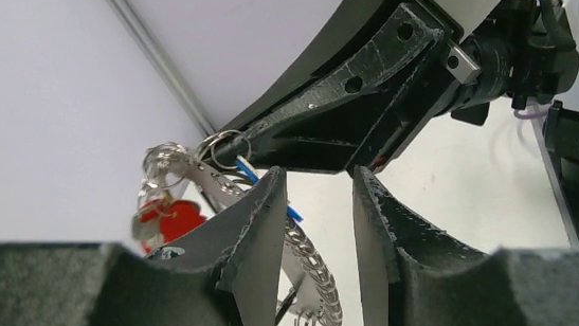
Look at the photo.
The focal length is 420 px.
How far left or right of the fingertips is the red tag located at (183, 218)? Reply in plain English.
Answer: Just about 2.6 inches left.
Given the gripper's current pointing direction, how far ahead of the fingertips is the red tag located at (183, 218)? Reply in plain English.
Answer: 0.4 inches forward.
